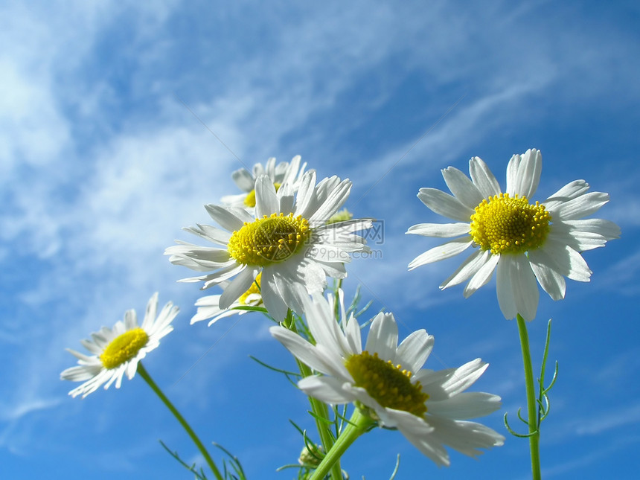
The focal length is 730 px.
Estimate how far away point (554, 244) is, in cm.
13.3
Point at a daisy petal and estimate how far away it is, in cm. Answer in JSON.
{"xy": [466, 405], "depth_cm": 9.9}
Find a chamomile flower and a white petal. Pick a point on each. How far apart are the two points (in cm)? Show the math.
Chamomile flower: pixel (392, 381), depth ≈ 9.7 cm
White petal: pixel (465, 435), depth ≈ 9.6 cm
Difference across the image ≈ 1.2 cm
Depth difference = 9.7 - 9.6 = 0.1 cm
Distance = √(difference across the image² + depth difference²) = √(1.2² + 0.1²) = 1.2 cm
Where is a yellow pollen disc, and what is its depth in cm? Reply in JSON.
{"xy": [510, 225], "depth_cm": 13.1}
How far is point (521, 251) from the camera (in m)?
0.133
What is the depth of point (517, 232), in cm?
13.2
